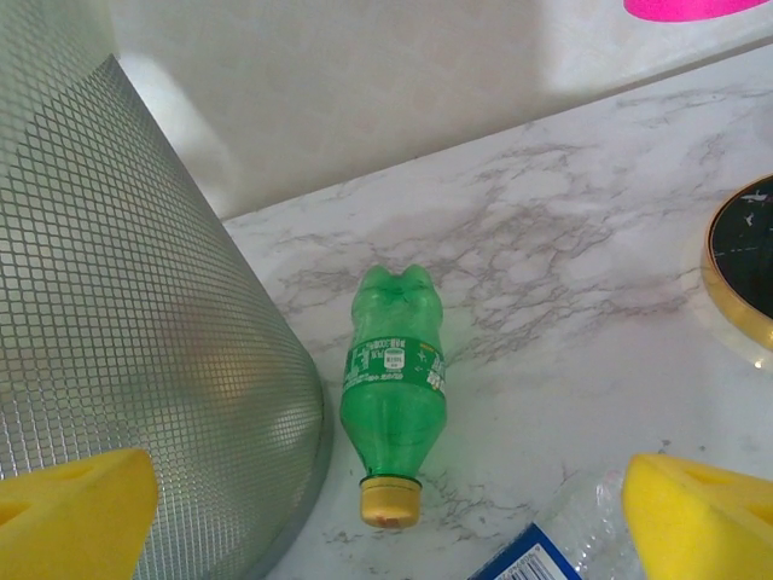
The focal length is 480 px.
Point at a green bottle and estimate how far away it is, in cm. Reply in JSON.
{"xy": [393, 401], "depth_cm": 25.2}
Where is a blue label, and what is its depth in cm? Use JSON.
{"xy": [533, 556], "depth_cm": 18.5}
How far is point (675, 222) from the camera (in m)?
0.337
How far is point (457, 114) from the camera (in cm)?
48.6
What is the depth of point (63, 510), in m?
0.069
